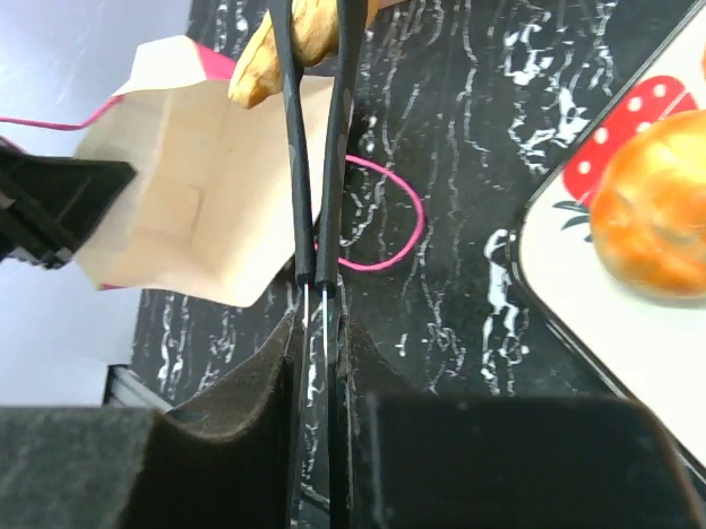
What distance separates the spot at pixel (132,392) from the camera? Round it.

roughly 69 centimetres

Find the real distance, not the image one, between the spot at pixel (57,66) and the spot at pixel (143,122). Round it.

roughly 43 centimetres

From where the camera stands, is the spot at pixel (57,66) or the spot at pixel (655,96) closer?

the spot at pixel (655,96)

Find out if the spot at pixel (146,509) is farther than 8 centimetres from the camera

no

